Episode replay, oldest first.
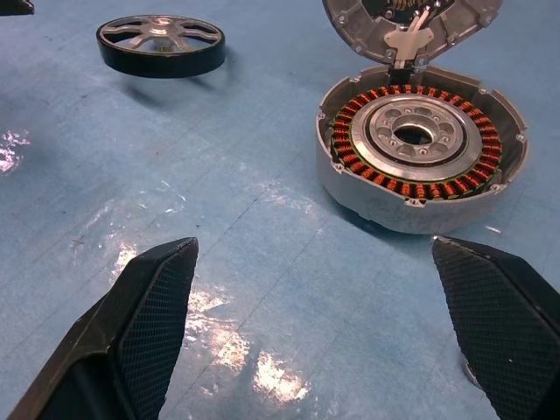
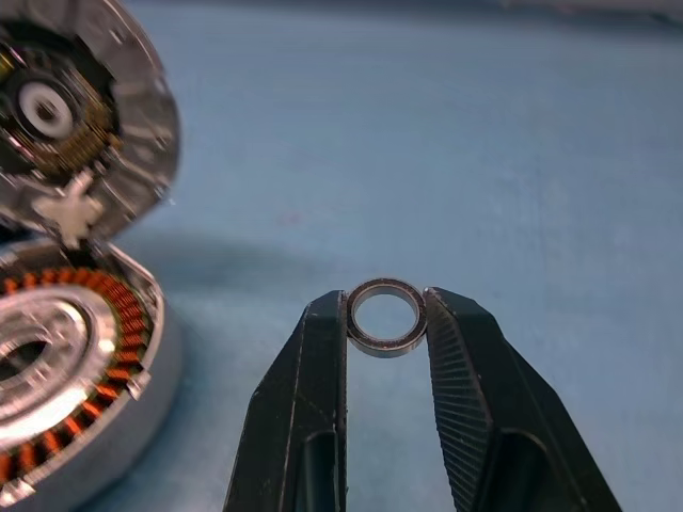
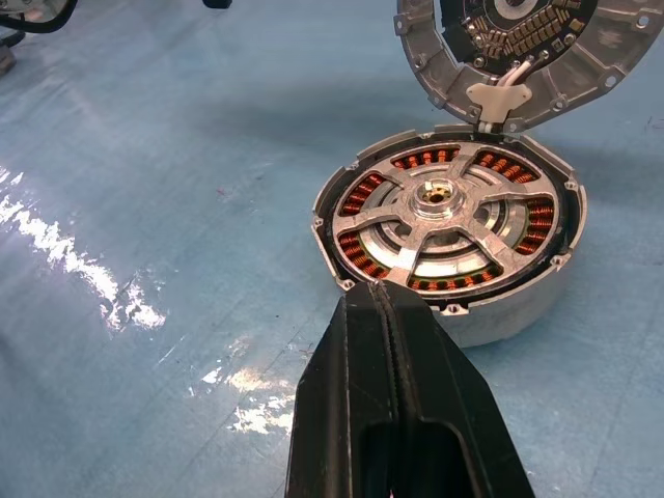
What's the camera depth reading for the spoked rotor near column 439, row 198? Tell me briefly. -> 159 mm or so.
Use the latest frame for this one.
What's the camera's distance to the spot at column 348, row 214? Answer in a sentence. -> I'd say 168 mm.
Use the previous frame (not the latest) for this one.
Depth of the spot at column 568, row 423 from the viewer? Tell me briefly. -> 62 mm.
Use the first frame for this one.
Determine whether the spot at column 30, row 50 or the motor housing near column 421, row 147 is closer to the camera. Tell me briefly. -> Should be the motor housing near column 421, row 147.
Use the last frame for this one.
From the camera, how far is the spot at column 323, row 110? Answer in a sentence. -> That's 283 mm.
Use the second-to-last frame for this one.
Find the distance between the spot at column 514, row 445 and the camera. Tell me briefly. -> Close to 60 mm.
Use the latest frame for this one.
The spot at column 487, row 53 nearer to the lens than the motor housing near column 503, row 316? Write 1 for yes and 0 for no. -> 0
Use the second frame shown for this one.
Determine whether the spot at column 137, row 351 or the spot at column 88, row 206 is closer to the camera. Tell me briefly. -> The spot at column 137, row 351, it seems.
